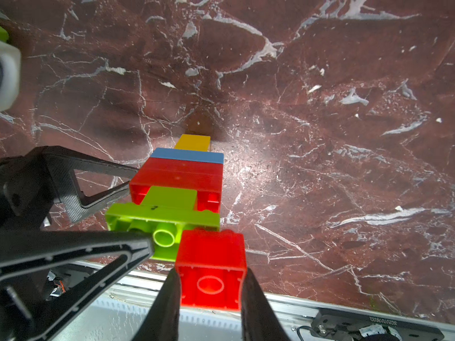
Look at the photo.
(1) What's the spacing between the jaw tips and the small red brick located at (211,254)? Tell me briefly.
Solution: approx 1.4 cm
